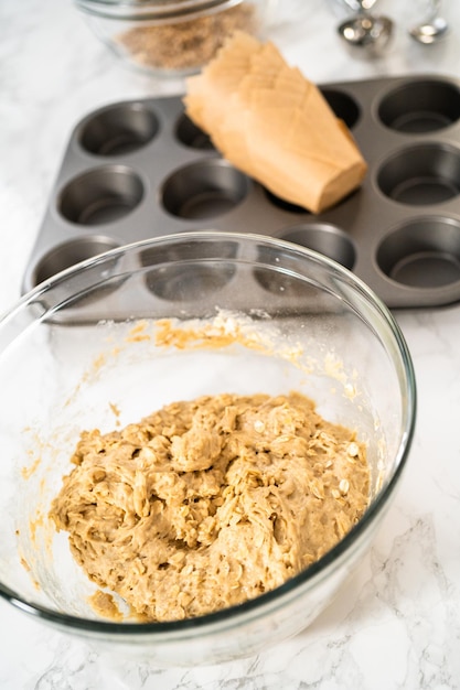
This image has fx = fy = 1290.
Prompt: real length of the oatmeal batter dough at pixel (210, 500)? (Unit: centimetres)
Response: Taking its longest dimension, the oatmeal batter dough at pixel (210, 500) measures about 18.0 centimetres.

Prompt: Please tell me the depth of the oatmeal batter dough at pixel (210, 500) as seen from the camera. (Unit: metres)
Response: The z-distance from the camera to the oatmeal batter dough at pixel (210, 500) is 0.749 metres.

